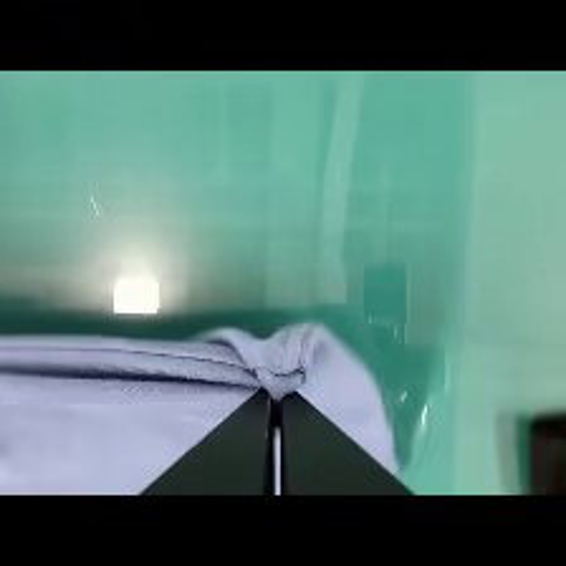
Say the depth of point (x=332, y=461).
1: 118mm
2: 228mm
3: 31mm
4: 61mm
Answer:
1
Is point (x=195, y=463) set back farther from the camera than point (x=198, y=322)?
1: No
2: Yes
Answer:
1
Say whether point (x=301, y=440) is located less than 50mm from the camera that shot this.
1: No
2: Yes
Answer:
1
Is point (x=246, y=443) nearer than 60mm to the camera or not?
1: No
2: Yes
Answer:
1
